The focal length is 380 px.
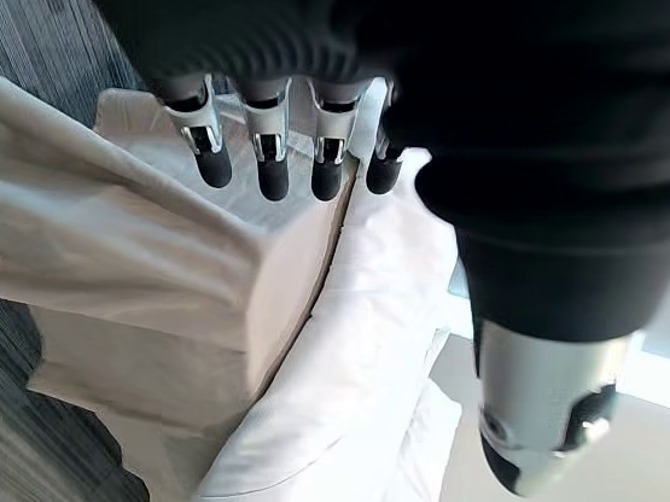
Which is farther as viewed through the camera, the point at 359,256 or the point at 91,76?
the point at 91,76

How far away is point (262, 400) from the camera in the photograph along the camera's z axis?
1.125 feet

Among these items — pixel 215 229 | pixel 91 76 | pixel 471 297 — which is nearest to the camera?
pixel 471 297

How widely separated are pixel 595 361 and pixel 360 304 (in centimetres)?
30.5

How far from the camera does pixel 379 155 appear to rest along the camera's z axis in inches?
5.71

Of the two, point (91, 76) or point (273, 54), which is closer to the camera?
point (273, 54)

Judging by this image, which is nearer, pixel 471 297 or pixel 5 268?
pixel 471 297

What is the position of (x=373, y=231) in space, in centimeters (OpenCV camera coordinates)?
(3.7, -1.9, 36.4)

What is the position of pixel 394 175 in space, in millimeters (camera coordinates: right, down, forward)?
(24, -31, 158)

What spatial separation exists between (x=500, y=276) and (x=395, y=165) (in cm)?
9.9

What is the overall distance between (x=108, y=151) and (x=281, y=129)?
0.263 m

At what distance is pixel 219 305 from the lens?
30.8 cm

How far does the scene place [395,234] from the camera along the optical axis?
1.242ft

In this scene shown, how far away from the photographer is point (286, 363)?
1.124 ft

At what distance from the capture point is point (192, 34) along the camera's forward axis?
7.2 cm

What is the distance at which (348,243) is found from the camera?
356mm

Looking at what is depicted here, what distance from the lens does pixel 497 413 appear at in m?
0.069

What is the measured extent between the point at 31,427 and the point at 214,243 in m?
0.719

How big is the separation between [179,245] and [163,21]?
10.13 inches

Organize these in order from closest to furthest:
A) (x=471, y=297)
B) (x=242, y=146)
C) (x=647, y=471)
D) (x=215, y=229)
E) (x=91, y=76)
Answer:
(x=471, y=297) < (x=215, y=229) < (x=242, y=146) < (x=91, y=76) < (x=647, y=471)

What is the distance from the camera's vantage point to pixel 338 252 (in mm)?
357

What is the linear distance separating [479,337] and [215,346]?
0.302m

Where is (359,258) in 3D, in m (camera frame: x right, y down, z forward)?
(0.023, 0.008, 0.356)
